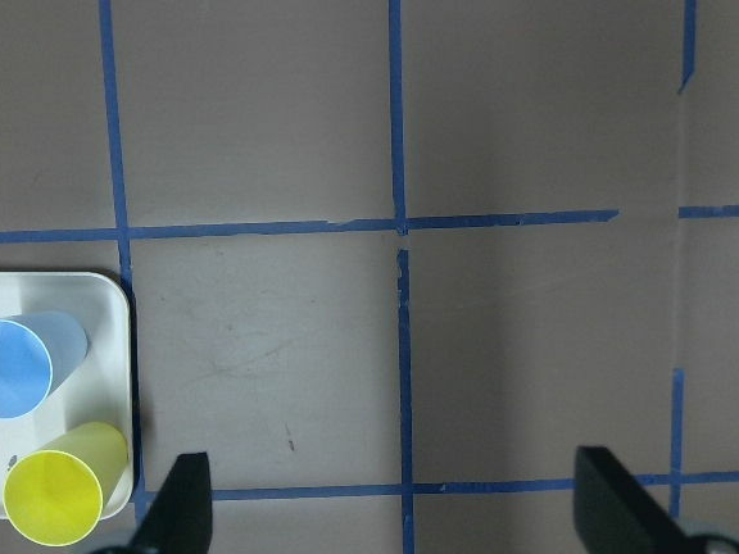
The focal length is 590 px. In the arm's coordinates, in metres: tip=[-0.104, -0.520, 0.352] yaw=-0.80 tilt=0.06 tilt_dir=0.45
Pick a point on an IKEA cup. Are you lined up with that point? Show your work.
IKEA cup: pixel (13, 360)
Where the gripper would land: (353, 293)
Gap right in the picture ≈ -0.281 m
Gap up in the picture ≈ -0.045 m
Picture right, in the arm's axes = (cos(yaw), sin(yaw)) = (cos(-0.80), sin(-0.80)) = (0.697, -0.717)
Picture up, in the arm's axes = (-sin(yaw), cos(yaw)) = (0.717, 0.697)
Move = gap right · picture right + gap up · picture up = -0.281 · (0.697, -0.717) + (-0.045) · (0.717, 0.697) = (-0.228, 0.170) m
Target = tip + move = (-0.104, -0.520) + (-0.228, 0.170) = (-0.332, -0.350) m
Length of the move = √((-0.228)² + 0.170²) = 0.284 m
Lined up (within 0.02 m)? 0.284 ≥ 0.02, so no
